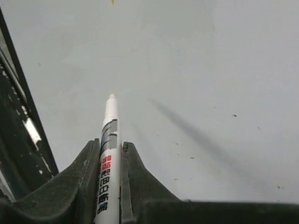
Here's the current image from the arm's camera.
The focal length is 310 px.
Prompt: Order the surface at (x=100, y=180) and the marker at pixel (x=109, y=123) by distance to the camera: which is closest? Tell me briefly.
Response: Should be the surface at (x=100, y=180).

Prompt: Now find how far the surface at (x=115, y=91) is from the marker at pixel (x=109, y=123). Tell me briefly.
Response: I'd say 81 millimetres.

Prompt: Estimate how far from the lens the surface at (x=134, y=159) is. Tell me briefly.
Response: Depth: 118 millimetres.

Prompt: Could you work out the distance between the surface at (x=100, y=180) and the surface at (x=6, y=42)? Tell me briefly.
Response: It's about 153 millimetres.

